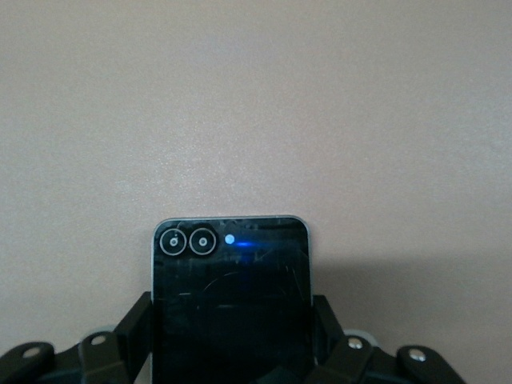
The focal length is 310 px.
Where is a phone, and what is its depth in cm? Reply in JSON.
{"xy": [234, 299], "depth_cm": 14.5}
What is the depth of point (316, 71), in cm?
16.6
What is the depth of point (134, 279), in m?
0.158
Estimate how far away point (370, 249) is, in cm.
15.4
